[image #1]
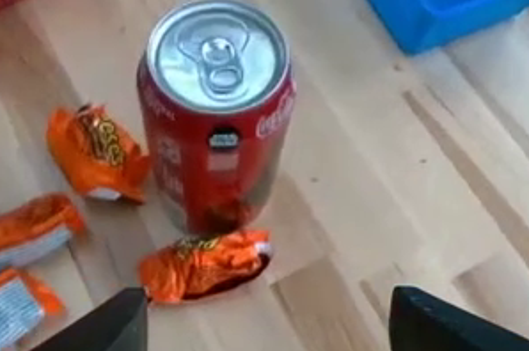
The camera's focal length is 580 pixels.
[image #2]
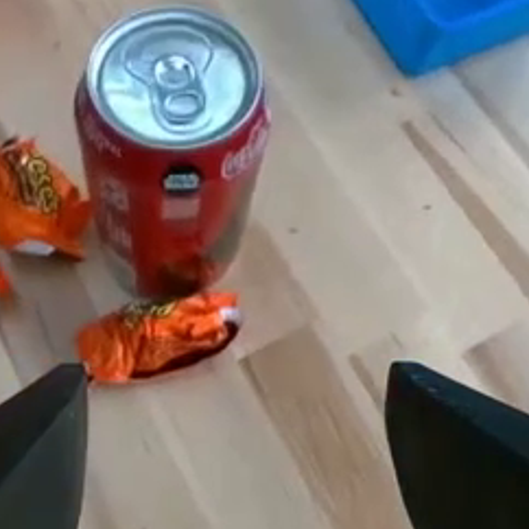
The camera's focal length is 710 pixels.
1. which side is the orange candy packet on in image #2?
Left
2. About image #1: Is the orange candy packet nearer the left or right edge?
Left
